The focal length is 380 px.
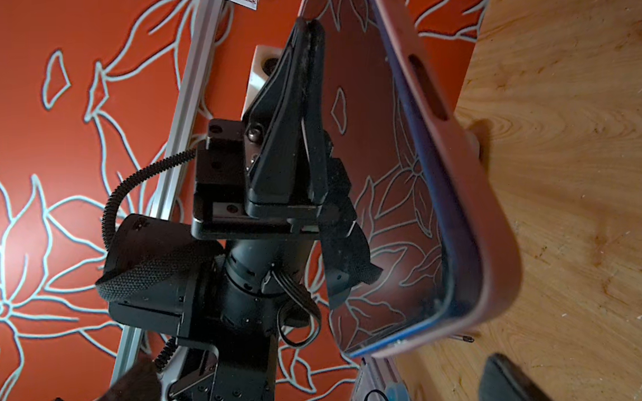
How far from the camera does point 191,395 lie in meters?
0.301

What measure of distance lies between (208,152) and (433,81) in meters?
0.157

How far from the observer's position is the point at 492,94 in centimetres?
52.0

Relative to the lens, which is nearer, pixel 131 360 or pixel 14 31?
pixel 14 31

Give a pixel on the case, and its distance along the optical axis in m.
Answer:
[488,241], 0.080 m

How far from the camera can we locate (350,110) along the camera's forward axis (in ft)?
0.455

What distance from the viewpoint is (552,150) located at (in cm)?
39.1

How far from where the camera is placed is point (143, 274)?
0.246 m

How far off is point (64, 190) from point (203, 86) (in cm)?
27.9

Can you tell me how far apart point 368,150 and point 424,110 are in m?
0.033

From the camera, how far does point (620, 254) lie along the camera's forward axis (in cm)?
30.1

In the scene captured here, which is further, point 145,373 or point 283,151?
point 283,151

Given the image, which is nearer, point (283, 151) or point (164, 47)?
point (283, 151)

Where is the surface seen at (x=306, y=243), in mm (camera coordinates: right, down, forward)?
(-9, 25, 245)

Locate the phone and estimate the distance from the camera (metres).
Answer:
[391,183], 0.107 metres

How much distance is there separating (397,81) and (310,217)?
0.408 feet

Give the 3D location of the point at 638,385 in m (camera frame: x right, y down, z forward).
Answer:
(0.221, 0.118, 0.273)

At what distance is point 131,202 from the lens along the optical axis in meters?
0.639

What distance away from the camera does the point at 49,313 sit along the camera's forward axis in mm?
668
